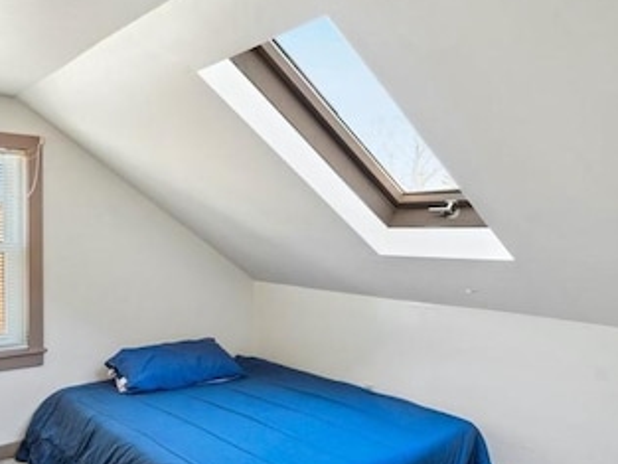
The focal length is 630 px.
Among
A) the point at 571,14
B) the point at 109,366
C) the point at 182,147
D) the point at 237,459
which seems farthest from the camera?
the point at 109,366

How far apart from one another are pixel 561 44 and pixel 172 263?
9.99 ft

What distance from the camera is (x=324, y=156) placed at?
111 inches

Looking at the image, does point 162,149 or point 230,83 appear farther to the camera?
point 162,149

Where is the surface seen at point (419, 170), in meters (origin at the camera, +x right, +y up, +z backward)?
(0.50, 0.27, -2.81)

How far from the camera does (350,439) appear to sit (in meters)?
2.70

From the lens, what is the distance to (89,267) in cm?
379

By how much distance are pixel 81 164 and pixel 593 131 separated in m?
2.93

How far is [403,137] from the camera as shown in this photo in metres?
2.70

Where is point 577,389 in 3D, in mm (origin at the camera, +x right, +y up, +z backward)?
(1175, -691, -2704)

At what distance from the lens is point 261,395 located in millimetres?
3428

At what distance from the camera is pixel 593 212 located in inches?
80.9

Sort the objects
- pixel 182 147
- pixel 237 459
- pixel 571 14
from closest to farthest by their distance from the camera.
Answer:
pixel 571 14 → pixel 237 459 → pixel 182 147

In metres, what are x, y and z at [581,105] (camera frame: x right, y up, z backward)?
(0.74, 0.34, -1.71)

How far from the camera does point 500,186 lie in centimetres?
219

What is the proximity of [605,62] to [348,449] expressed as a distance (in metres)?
1.77

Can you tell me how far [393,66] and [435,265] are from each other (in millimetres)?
1225

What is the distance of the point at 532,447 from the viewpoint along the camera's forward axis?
2.87 m

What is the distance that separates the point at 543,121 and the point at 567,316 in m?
1.21

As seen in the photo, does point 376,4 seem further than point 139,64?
No

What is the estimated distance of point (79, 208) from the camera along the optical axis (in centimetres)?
375

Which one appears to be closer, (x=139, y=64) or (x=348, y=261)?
(x=139, y=64)

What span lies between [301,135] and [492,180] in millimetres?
915
